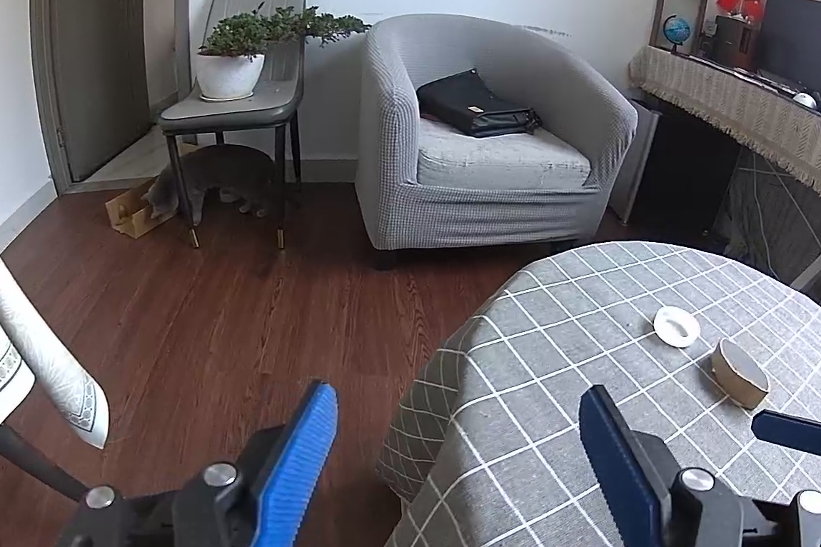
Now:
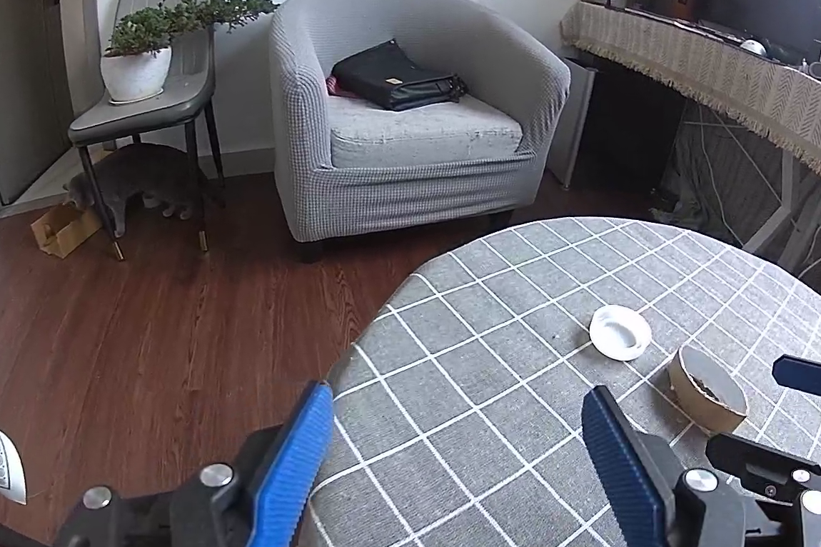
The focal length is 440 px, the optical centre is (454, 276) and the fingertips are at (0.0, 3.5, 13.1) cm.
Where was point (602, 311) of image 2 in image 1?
[664, 311]
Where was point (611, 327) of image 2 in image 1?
[669, 323]
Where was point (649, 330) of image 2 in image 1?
[698, 330]
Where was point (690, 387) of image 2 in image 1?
[729, 370]
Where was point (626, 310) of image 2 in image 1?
[682, 312]
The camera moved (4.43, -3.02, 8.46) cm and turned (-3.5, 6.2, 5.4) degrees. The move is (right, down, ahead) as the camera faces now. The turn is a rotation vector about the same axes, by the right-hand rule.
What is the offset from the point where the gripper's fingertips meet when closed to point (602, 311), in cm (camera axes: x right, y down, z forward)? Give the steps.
Same point in image 1: (664, 311)
Lens distortion: significant, but it mostly cancels in the depth
Without the rotation = (664, 311) rotated by (3.5, -6.2, -5.4) degrees = (609, 266)
Shift in y = 266 − 311 = -45 px
Pixels from centre = 266 − 276 = -10 px
Depth = (focal length × move down − pixels from centre × move ahead) ÷ shift = (440 × (-3.02) − (-10) × 8.46) ÷ (-45) = (-1328.8 − (-84.6)) ÷ (-45) = -1244.2 ÷ (-45) = 27.6 cm
Right of the camera ≈ 9.7 cm
Down from the camera ≈ 2.3 cm
Offset = (right, down, depth) − fingertips = (9.7, 2.3, 27.6) − (0.0, 3.5, 13.1) = (9.7, -1.2, 14.5) cm
If I closed now, would that point be between the fingertips? no
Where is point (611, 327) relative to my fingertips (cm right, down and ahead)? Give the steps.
Same point in image 1: (669, 323)
Lens distortion: significant, but it mostly cancels in the depth
Without the rotation = (669, 323) rotated by (3.5, -6.2, -5.4) degrees = (614, 277)
Shift in y = 277 − 327 = -50 px
Pixels from centre = 277 − 276 = 1 px
Depth = (focal length × move down − pixels from centre × move ahead) ÷ shift = (440 × (-3.02) − 1 × 8.46) ÷ (-50) = (-1328.8 − 8.46) ÷ (-50) = -1337.26 ÷ (-50) = 26.7 cm
Right of the camera ≈ 10.0 cm
Down from the camera ≈ 3.3 cm
Offset = (right, down, depth) − fingertips = (10.0, 3.3, 26.7) − (0.0, 3.5, 13.1) = (10.0, -0.2, 13.6) cm
If I closed now, would that point be between the fingertips? no
